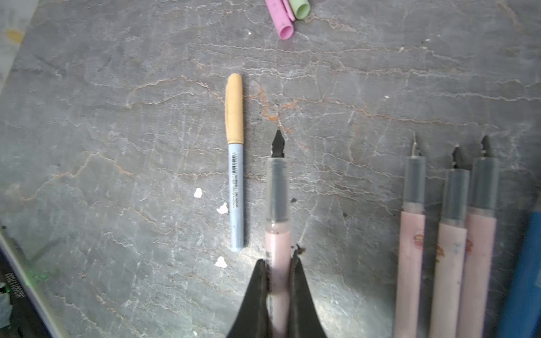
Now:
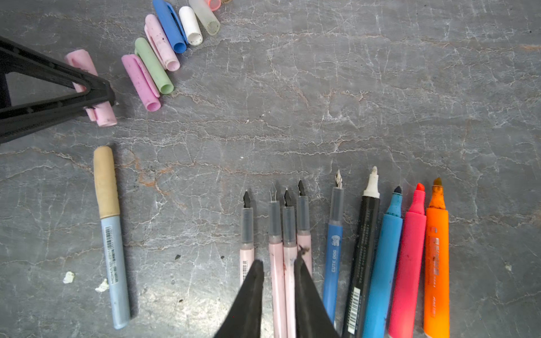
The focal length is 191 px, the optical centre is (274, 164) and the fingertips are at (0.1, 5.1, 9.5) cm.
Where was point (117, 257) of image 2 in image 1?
[239, 184]
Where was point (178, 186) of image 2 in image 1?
[302, 124]
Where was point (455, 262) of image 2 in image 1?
out of view
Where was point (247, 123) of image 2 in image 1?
[401, 51]
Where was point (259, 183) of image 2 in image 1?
[409, 133]
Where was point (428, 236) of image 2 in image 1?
out of view
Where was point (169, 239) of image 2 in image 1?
[286, 180]
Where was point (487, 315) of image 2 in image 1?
out of view
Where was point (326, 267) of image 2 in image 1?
[518, 274]
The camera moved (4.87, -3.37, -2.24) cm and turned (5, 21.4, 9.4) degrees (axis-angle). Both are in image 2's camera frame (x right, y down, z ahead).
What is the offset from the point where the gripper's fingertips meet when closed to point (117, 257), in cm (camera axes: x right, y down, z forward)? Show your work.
In image 1: (239, 184)
Lens distortion: small
With the camera's turn undone = (239, 184) rotated by (-5, -21.4, -9.4) degrees = (161, 219)
Shift in x = 161 - 117 = 44 px
Pixels from centre = 161 - 274 = -113 px
Depth = (focal length · move right - pixels from centre · move ahead) / shift = (191 · 4.87 - (-113) · (-2.24)) / 44 = (930.17 - 253.12) / 44 = 677.05 / 44 = 15.4 cm
Right of the camera ≈ -12.8 cm
Down from the camera ≈ 7.0 cm
Offset = (right, down, depth) - fingertips = (-12.8, 7.0, 15.4) - (0.1, 5.1, 9.5) = (-12.9, 1.9, 5.9) cm
Between the fingers? no
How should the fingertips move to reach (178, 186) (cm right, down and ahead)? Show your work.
In image 1: (302, 124)
Lens distortion: small
With the camera's turn undone = (302, 124) rotated by (-5, -21.4, -9.4) degrees = (224, 142)
Shift in x = 224 - 178 = 46 px
Pixels from centre = 224 - 274 = -50 px
Depth = (focal length · move right - pixels from centre · move ahead) / shift = (191 · 4.87 - (-50) · (-2.24)) / 46 = (930.17 - 112) / 46 = 818.17 / 46 = 17.8 cm
Right of the camera = (x - centre x) · depth / focal length = (178 - 274) · 17.8 / 191 = -8.9 cm
Down from the camera = (y - centre y) · depth / focal length = (186 - 164) · 17.8 / 191 = 2.1 cm
Offset = (right, down, depth) - fingertips = (-8.9, 2.1, 17.8) - (0.1, 5.1, 9.5) = (-9.0, -3.0, 8.3) cm
Between the fingers? no
